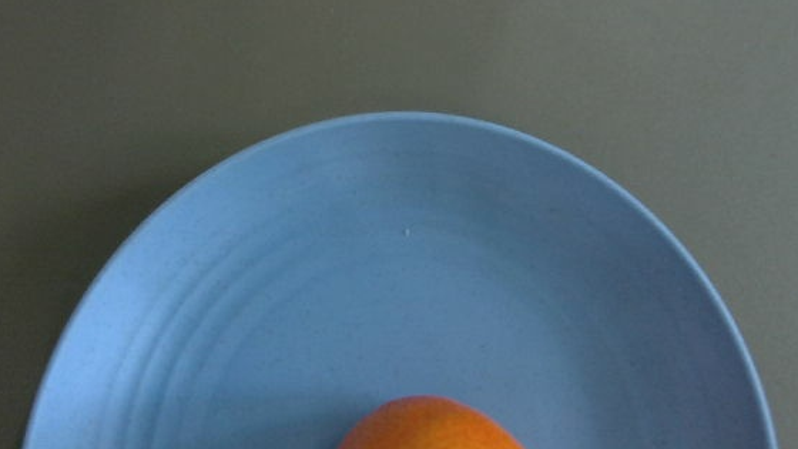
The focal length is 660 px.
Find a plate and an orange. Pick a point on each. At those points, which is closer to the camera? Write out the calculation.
Plate: pixel (365, 260), depth ≈ 23.2 cm
Orange: pixel (425, 434), depth ≈ 19.1 cm
Compare the depths: 19.1 < 23.2
Closer: orange
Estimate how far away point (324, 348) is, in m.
0.23
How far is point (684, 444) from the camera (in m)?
0.21
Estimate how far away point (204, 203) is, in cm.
21.3
